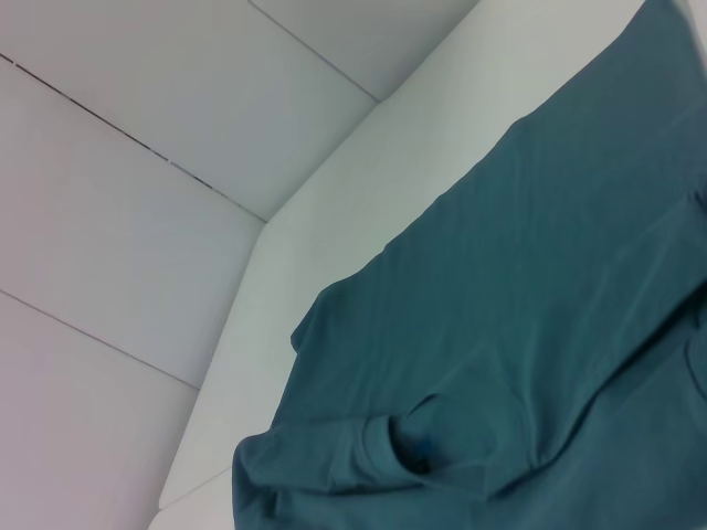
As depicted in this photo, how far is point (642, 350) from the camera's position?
334 mm

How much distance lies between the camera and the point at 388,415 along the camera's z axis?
514 mm

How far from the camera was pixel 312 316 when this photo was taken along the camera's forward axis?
795 millimetres

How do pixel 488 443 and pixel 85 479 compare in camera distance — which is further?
pixel 85 479

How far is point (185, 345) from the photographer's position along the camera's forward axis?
1119mm

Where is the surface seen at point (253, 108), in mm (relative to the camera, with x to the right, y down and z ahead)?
(-181, -269, 1141)

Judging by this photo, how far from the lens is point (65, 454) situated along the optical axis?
93.6 centimetres

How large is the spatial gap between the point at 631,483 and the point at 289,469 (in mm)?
404

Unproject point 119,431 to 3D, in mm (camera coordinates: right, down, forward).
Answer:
(-353, 242, 994)

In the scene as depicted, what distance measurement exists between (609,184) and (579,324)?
4.45 inches

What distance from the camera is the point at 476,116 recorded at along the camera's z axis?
720 mm

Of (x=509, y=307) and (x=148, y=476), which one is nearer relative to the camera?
(x=509, y=307)

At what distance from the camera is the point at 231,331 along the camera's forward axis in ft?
3.661

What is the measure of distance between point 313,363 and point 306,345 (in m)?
0.039

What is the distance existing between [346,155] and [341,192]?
0.380 ft

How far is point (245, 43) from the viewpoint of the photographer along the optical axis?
1.054 meters

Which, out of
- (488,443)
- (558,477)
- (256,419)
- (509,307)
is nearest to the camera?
(558,477)

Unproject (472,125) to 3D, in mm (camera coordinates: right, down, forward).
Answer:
(121, -153, 721)

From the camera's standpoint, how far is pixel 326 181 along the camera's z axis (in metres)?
1.121

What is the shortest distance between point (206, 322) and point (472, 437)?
0.802 m

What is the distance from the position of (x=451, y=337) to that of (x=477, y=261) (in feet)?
0.234

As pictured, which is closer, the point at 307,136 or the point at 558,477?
the point at 558,477

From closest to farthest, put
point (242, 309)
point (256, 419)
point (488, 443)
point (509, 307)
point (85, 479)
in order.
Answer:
point (488, 443)
point (509, 307)
point (256, 419)
point (85, 479)
point (242, 309)
